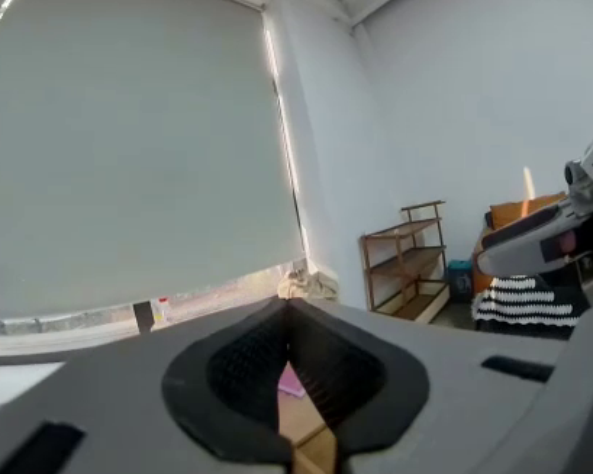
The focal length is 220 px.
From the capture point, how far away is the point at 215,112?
0.987m

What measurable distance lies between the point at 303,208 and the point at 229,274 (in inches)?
22.38

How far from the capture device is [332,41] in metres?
1.477

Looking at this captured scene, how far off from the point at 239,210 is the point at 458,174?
1616 millimetres

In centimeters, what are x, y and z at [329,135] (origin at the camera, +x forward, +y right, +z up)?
(127.8, 22.1, 63.6)

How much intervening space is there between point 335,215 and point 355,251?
0.957ft

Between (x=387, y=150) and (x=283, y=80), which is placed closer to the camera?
(x=283, y=80)

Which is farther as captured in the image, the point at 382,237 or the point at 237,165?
the point at 382,237

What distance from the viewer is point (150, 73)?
2.402 feet

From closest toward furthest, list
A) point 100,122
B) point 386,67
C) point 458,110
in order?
point 100,122 < point 458,110 < point 386,67

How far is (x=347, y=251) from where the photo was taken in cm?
132.2

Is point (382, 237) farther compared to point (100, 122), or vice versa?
point (382, 237)

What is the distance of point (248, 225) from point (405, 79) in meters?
1.734

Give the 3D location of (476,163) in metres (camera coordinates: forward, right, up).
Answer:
(1.330, 1.355, 0.483)

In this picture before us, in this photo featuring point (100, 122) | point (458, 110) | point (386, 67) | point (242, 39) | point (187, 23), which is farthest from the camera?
point (386, 67)

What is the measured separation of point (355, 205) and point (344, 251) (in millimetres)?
336

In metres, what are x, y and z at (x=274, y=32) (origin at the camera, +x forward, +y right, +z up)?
(1.100, -0.127, 1.408)

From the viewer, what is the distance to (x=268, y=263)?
3.982 ft

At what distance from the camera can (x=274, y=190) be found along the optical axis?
125.3cm

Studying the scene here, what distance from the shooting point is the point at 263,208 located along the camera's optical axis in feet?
3.915

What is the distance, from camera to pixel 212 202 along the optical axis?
3.251 ft

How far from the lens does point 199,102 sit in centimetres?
92.2

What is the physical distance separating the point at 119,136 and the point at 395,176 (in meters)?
1.954
